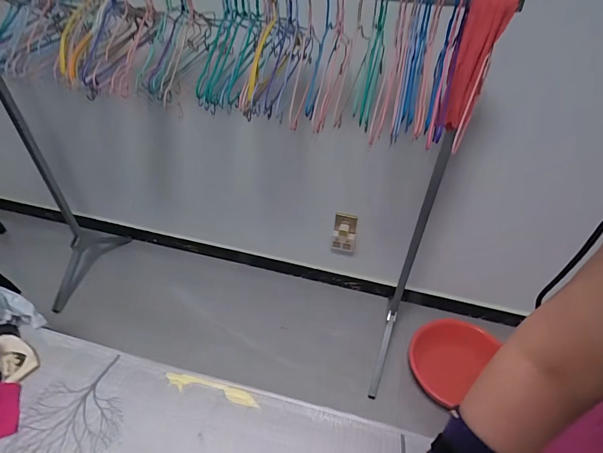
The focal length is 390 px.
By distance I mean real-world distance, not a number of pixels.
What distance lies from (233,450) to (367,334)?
959 millimetres

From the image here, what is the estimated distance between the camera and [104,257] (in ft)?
5.45

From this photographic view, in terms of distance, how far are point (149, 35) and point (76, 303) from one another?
1.07 metres

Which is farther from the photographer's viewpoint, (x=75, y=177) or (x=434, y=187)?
(x=75, y=177)

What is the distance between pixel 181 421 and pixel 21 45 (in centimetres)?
97.5

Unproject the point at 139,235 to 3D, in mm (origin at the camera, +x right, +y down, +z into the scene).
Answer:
(-814, 49, 1960)

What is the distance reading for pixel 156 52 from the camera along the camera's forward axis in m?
1.23

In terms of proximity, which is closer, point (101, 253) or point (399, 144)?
point (399, 144)

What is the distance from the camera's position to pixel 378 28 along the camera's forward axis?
2.412 feet

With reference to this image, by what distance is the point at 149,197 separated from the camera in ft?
5.54

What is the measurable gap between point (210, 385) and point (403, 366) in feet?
2.87

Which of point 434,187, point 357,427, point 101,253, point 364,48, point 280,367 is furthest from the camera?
point 101,253

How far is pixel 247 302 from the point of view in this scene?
5.447 ft

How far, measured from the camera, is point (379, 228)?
58.60 inches

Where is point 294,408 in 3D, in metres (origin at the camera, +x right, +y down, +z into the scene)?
(-0.013, 0.363, 0.754)

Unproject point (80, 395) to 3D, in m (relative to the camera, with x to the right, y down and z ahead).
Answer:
(-0.437, 0.336, 0.757)

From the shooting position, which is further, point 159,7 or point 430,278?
point 430,278

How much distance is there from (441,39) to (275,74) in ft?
1.19

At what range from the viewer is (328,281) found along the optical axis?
166.5 cm

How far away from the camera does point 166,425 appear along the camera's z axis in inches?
28.34

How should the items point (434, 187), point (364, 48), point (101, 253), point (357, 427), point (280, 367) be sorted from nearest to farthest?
point (357, 427) < point (364, 48) < point (434, 187) < point (280, 367) < point (101, 253)

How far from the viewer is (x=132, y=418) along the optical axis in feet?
2.38

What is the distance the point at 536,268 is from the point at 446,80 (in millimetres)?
810
